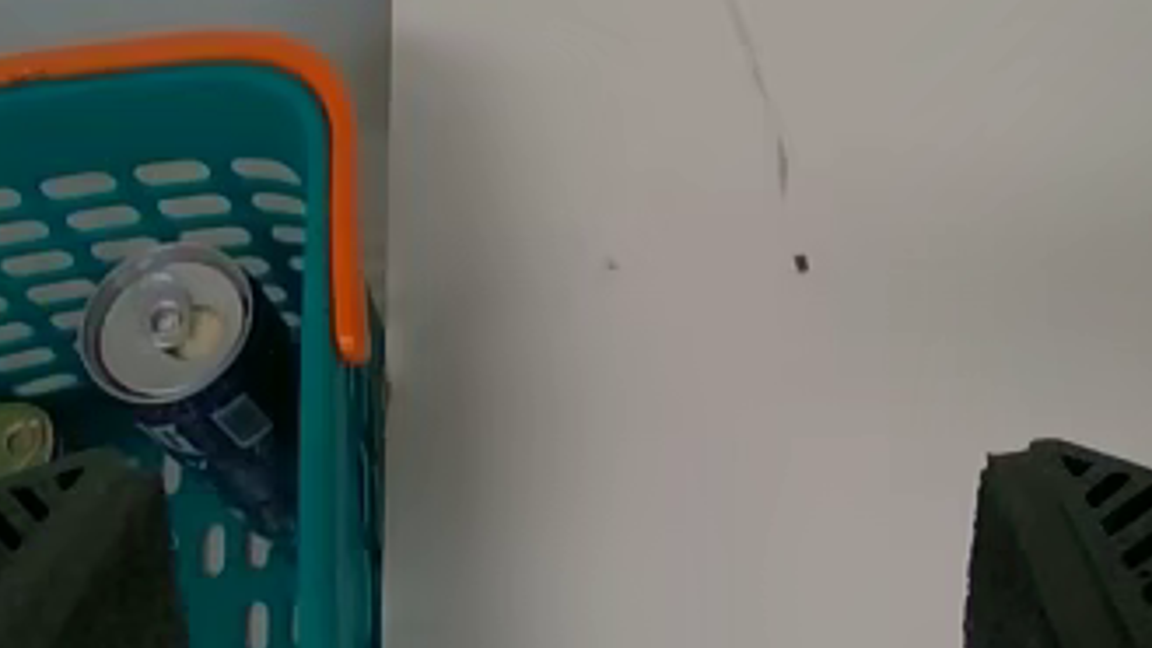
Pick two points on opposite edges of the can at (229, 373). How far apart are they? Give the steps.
Physical size ≈ 5.3 cm
Endpoints: (160, 443), (282, 321)
Apparent size = sqrt((282 - 160)^2 + (443 - 321)^2) = 173 px
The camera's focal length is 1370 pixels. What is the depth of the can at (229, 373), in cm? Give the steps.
Depth = focal length * physical size / apparent size = 1370 * 5.3 / 173 = 42.0 cm
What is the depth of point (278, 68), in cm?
40.0
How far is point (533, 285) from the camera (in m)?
0.420
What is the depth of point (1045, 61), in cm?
43.6
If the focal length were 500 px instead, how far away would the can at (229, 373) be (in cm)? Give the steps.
Depth = focal length * physical size / apparent size = 500 * 5.3 / 173 = 15.3 cm
